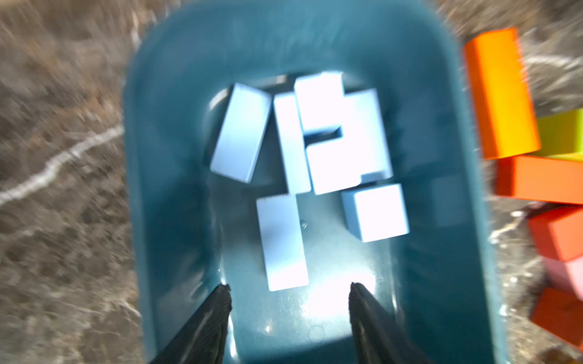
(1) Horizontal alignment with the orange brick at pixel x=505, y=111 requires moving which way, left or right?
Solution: right
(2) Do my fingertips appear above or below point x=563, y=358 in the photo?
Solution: above
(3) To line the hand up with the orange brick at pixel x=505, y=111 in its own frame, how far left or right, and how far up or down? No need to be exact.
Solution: right: 16 cm and up: 6 cm
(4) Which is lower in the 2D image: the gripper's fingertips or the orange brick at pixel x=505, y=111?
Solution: the gripper's fingertips
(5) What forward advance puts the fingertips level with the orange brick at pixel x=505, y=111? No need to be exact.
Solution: 9 cm
